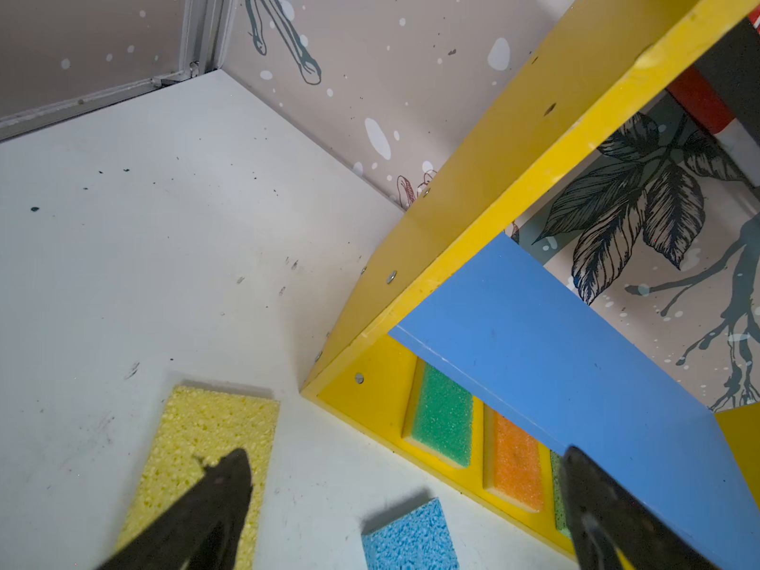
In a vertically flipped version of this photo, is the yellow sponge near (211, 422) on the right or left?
left
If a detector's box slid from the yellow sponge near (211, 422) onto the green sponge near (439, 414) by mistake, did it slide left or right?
right
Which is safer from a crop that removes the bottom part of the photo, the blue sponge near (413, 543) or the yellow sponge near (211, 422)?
the yellow sponge
